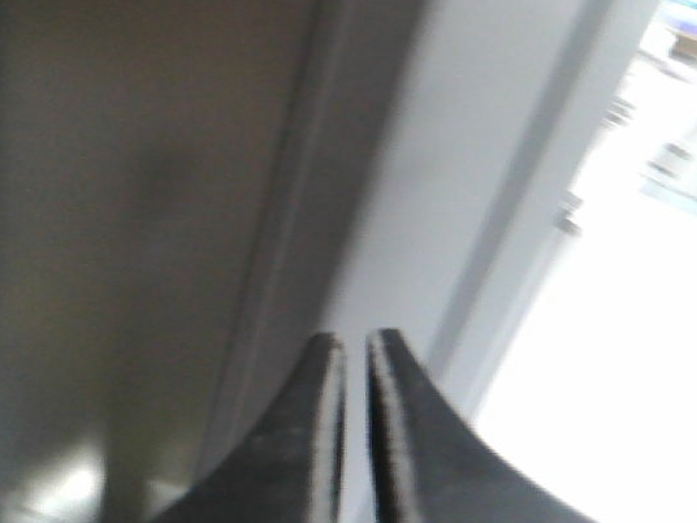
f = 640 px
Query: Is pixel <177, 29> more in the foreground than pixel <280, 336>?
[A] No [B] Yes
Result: B
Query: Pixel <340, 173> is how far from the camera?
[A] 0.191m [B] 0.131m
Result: B
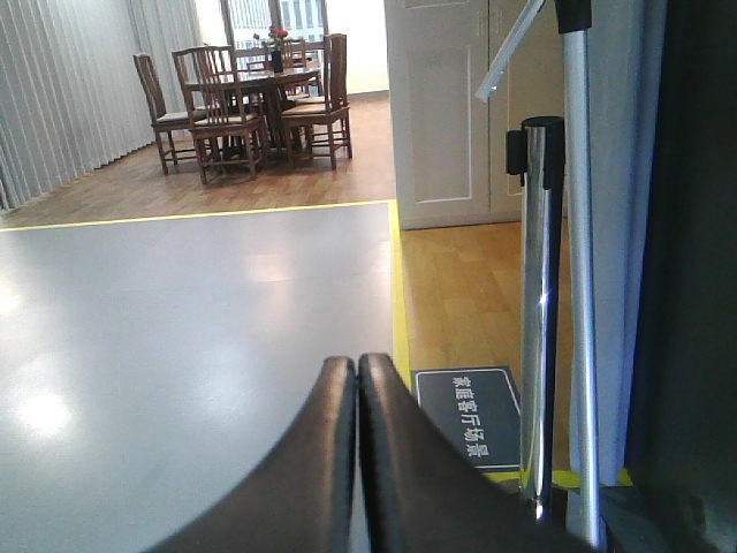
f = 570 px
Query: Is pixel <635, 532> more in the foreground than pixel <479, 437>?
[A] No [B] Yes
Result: B
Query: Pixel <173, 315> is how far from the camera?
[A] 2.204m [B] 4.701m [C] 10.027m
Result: A
